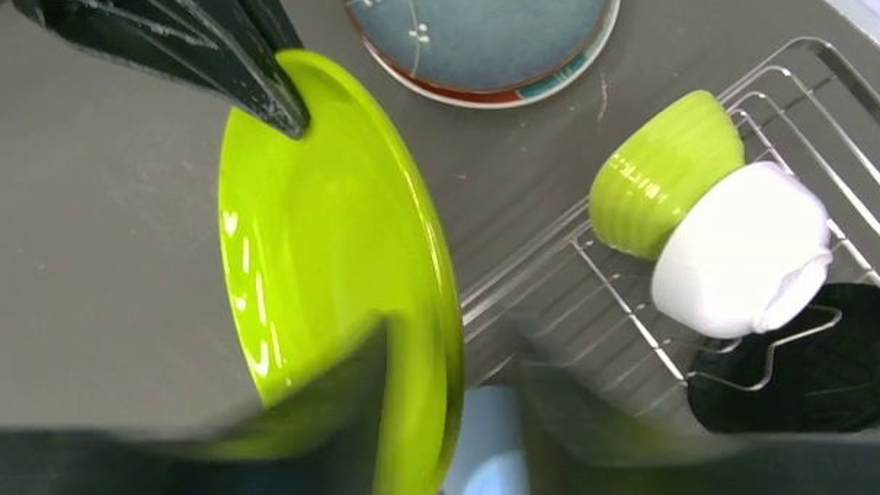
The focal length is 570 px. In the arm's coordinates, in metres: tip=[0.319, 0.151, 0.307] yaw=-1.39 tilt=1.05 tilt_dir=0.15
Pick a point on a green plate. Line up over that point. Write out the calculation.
Green plate: at (330, 233)
Where the gripper would land: (451, 322)
Gap right in the picture: about -0.041 m
Gap up in the picture: about 0.033 m
Picture right, in the arm's axes = (cos(yaw), sin(yaw)) = (cos(-1.39), sin(-1.39)) = (0.180, -0.984)
Picture up, in the arm's axes = (-sin(yaw), cos(yaw)) = (0.984, 0.180)
Move = gap right * picture right + gap up * picture up = -0.041 * (0.180, -0.984) + 0.033 * (0.984, 0.180) = (0.025, 0.046) m
New position = tip + move = (0.319, 0.151) + (0.025, 0.046) = (0.344, 0.197) m
Length of the move = sqrt(0.025^2 + 0.046^2) = 0.052 m
Lined up before the move (within 0.02 m)? 0.052 >= 0.02, so no
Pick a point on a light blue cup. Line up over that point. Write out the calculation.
Light blue cup: at (486, 486)
Where the gripper would land: (451, 322)
Gap right in the picture: about 0.025 m
Gap up in the picture: about -0.073 m
Picture right, in the arm's axes = (cos(yaw), sin(yaw)) = (cos(-1.39), sin(-1.39)) = (0.180, -0.984)
Picture up, in the arm's axes = (-sin(yaw), cos(yaw)) = (0.984, 0.180)
Move = gap right * picture right + gap up * picture up = 0.025 * (0.180, -0.984) + (-0.073) * (0.984, 0.180) = (-0.067, -0.038) m
New position = tip + move = (0.319, 0.151) + (-0.067, -0.038) = (0.252, 0.113) m
Length of the move = sqrt((-0.067)^2 + (-0.038)^2) = 0.077 m
Lined up before the move (within 0.02 m)? 0.077 >= 0.02, so no
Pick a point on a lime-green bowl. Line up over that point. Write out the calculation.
Lime-green bowl: at (687, 149)
Where the gripper would land: (451, 322)
Gap right in the picture: about 0.135 m
Gap up in the picture: about 0.100 m
Picture right, in the arm's axes = (cos(yaw), sin(yaw)) = (cos(-1.39), sin(-1.39)) = (0.180, -0.984)
Picture up, in the arm's axes = (-sin(yaw), cos(yaw)) = (0.984, 0.180)
Move = gap right * picture right + gap up * picture up = 0.135 * (0.180, -0.984) + 0.100 * (0.984, 0.180) = (0.123, -0.115) m
New position = tip + move = (0.319, 0.151) + (0.123, -0.115) = (0.442, 0.036) m
Length of the move = sqrt(0.123^2 + (-0.115)^2) = 0.168 m
Lined up before the move (within 0.02 m)? 0.168 >= 0.02, so no
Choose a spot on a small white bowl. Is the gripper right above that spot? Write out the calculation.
Small white bowl: at (745, 261)
Where the gripper would land: (451, 322)
Gap right in the picture: about 0.162 m
Gap up in the picture: about 0.039 m
Picture right, in the arm's axes = (cos(yaw), sin(yaw)) = (cos(-1.39), sin(-1.39)) = (0.180, -0.984)
Picture up, in the arm's axes = (-sin(yaw), cos(yaw)) = (0.984, 0.180)
Move = gap right * picture right + gap up * picture up = 0.162 * (0.180, -0.984) + 0.039 * (0.984, 0.180) = (0.068, -0.152) m
New position = tip + move = (0.319, 0.151) + (0.068, -0.152) = (0.387, -0.001) m
Length of the move = sqrt(0.068^2 + (-0.152)^2) = 0.167 m
Lined up (within 0.02 m)? 0.167 >= 0.02, so no
